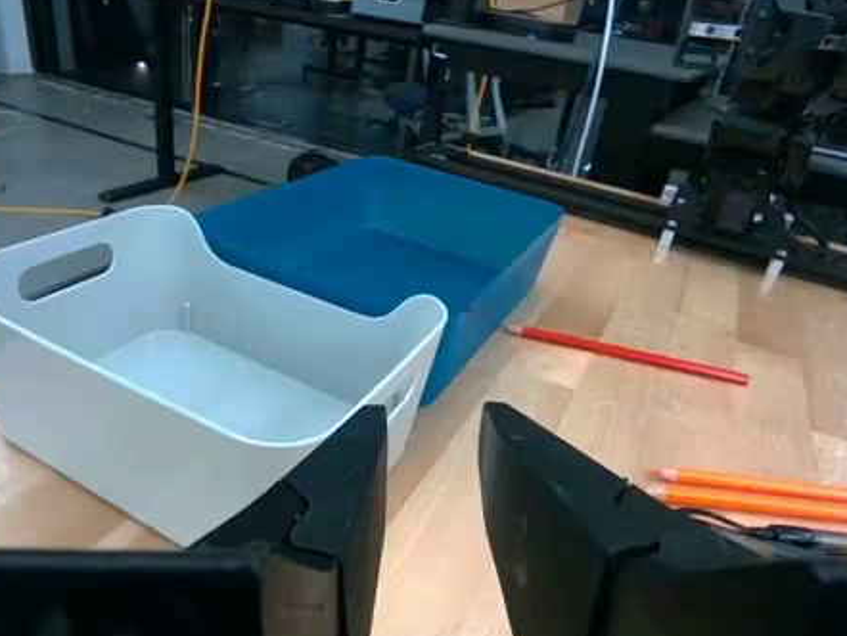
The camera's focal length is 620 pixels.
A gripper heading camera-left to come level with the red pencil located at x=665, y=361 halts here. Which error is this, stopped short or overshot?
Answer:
overshot
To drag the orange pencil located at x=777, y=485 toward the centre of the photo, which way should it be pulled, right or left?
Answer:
left
